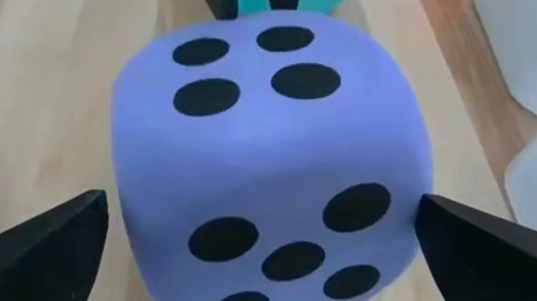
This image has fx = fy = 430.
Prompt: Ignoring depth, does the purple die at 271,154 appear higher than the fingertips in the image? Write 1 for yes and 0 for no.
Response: 1

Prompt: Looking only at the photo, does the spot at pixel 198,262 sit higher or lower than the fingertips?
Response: lower

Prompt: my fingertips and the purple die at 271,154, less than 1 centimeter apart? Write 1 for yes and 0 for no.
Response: 0

